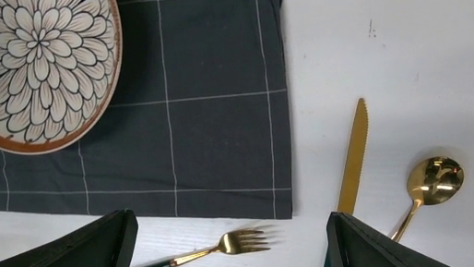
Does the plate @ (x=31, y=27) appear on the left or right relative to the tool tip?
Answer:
Left
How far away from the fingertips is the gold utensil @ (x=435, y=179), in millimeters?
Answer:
About 214 mm
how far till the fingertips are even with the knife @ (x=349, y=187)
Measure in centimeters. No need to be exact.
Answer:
About 12 cm
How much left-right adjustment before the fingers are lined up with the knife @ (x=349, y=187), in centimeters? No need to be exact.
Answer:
Right 10 cm
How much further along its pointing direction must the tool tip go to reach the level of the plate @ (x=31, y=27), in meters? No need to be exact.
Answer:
About 0.24 m
